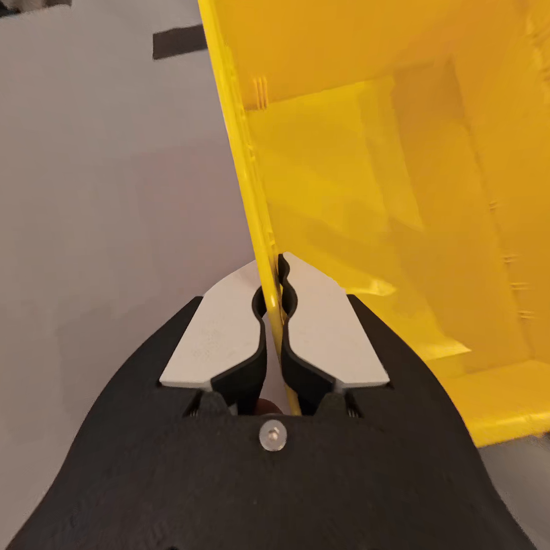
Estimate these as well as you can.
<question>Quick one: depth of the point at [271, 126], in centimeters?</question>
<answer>19.8 cm</answer>
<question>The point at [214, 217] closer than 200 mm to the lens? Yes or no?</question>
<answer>no</answer>
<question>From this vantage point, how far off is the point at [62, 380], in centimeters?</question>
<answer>23.5 cm</answer>
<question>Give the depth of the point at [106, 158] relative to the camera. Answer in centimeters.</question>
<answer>28.8 cm</answer>
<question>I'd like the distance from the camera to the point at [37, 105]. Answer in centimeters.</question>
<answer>32.5 cm</answer>
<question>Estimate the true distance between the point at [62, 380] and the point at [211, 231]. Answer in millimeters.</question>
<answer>215 mm</answer>
